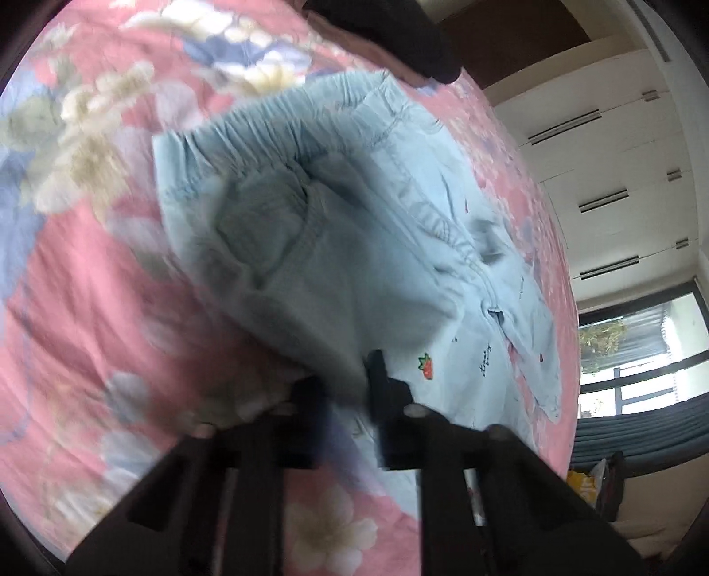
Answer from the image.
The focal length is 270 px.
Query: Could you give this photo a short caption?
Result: Light blue pants on a floral bedspread
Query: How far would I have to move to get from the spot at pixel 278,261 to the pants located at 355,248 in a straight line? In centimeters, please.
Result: about 4.5 cm
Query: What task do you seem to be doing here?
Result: It looks like I'm handling a piece of clothing on a bed, perhaps to fold it.
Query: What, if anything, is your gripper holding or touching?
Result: It looks to be at or just above the light blue garment, but it isn't clear whether it has hold of it.
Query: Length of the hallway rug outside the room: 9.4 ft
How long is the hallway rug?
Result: 9.4 ft
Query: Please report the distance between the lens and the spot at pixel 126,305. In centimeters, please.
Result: about 7.8 cm
